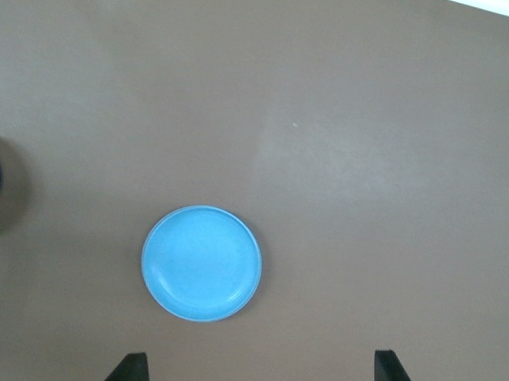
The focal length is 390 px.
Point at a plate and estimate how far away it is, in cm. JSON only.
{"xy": [201, 264], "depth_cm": 66.0}
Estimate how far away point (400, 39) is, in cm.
64.3
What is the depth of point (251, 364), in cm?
68.9
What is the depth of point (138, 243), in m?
0.658
